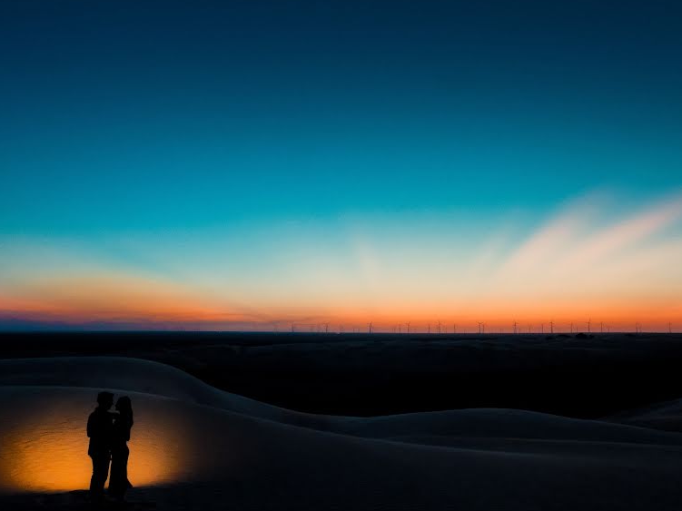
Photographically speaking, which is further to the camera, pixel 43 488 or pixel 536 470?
pixel 536 470

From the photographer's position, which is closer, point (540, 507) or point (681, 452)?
point (540, 507)

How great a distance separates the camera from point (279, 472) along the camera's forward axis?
11878 millimetres

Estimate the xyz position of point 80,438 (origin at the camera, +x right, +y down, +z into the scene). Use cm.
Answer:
(-636, 449, 1247)

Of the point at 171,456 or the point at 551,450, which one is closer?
the point at 171,456

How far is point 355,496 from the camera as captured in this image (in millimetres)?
10548

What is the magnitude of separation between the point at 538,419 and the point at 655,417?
11303 millimetres

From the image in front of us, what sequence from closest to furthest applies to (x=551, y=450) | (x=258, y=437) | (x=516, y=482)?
(x=516, y=482) → (x=258, y=437) → (x=551, y=450)

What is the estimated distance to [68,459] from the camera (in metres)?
11.3

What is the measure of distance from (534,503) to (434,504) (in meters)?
2.10

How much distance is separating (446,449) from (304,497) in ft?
23.6

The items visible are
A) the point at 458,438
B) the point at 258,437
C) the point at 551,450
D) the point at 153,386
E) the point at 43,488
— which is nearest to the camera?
the point at 43,488

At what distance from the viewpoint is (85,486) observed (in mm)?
10333

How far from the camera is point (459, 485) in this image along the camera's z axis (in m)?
11.5

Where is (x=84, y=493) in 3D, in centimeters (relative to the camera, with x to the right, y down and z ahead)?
(-487, 452, 968)

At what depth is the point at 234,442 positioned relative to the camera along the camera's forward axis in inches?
546

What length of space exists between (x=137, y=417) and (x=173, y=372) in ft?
62.1

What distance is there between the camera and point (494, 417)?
83.9 feet

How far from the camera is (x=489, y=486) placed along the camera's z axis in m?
11.5

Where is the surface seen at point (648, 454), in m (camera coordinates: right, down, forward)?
(9.54, 6.18, 16.16)

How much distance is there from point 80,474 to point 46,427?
2999 mm

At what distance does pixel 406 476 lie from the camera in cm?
1199

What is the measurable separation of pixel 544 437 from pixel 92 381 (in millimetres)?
22885
